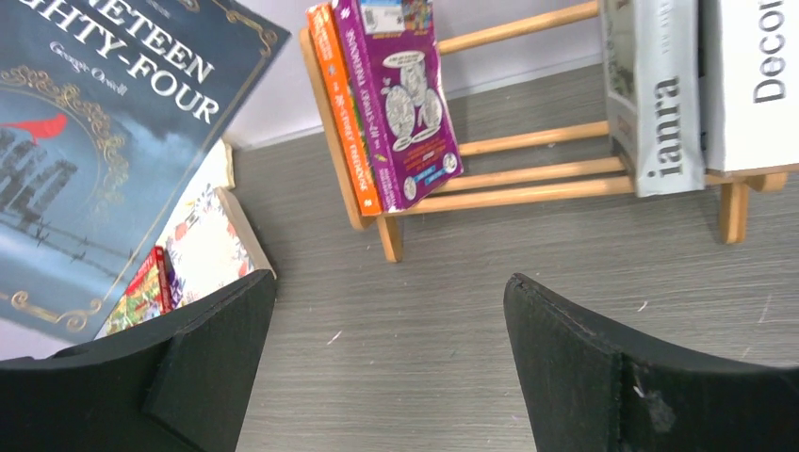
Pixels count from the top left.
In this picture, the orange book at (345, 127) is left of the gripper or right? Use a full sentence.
From the hand's current position, the orange book at (345, 127) is to the left.
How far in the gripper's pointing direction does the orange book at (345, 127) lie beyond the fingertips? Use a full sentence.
Looking down the gripper's axis, the fingertips are behind the orange book at (345, 127) by 24.3 centimeters.
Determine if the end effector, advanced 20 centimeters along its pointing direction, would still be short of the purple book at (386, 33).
Yes.
